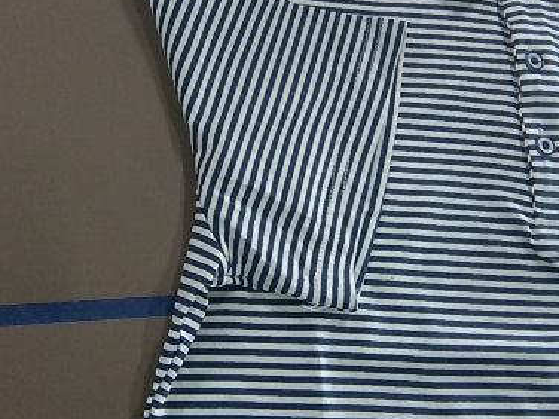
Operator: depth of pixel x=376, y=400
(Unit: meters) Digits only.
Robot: 0.342
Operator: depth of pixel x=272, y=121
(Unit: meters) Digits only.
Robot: 0.368
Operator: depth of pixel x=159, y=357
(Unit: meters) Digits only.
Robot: 0.329
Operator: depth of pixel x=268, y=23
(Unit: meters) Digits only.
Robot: 0.386
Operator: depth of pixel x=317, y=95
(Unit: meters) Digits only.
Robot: 0.381
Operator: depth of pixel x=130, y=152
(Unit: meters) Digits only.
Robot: 0.354
